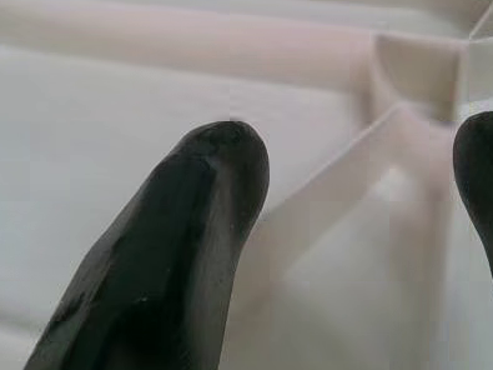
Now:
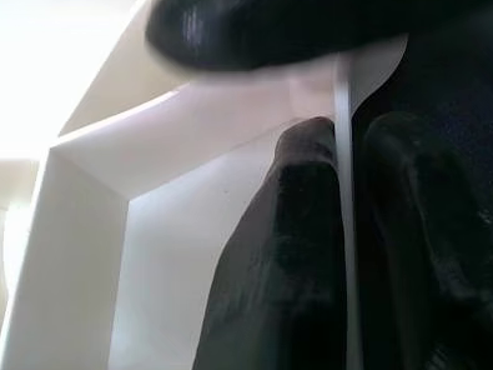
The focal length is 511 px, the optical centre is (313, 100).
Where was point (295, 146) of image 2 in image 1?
on the gripper
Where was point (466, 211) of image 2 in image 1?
on the gripper
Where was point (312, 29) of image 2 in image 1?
out of view
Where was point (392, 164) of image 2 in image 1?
on the gripper
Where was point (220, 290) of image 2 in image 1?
on the gripper
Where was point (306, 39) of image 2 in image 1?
out of view
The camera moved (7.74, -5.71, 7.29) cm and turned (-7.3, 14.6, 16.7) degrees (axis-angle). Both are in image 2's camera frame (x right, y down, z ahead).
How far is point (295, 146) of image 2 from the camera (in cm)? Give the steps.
Match in image 1: it moves with the camera, so can't triangulate
Estimated depth ≈ 8.4 cm
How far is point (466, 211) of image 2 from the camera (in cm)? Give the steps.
Match in image 1: it moves with the camera, so can't triangulate
Estimated depth ≈ 6.5 cm
